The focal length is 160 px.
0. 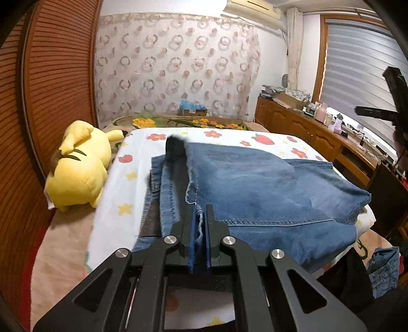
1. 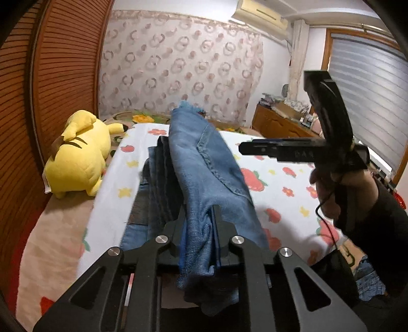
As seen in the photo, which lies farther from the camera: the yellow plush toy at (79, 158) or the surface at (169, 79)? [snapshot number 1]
The surface at (169, 79).
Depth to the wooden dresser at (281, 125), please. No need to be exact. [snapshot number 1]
173 centimetres.
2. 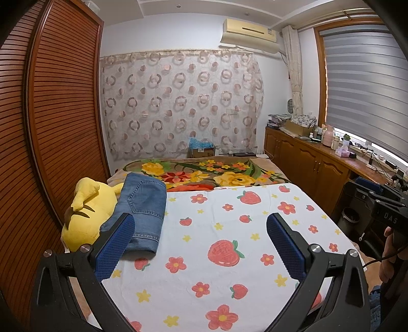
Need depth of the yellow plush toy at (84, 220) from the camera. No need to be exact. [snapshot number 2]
44 centimetres.
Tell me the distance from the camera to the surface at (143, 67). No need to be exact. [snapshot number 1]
154 centimetres.
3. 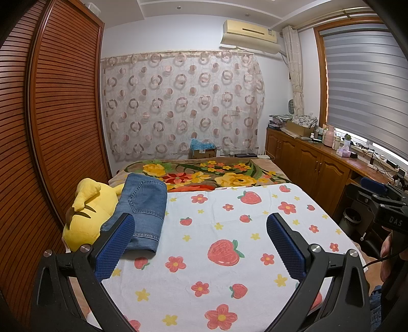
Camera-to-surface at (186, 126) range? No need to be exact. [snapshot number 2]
202 centimetres.
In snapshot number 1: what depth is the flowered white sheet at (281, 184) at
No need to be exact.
33 centimetres.
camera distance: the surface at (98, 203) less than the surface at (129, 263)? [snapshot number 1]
No.
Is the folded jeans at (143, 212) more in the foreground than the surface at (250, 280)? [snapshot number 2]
No.
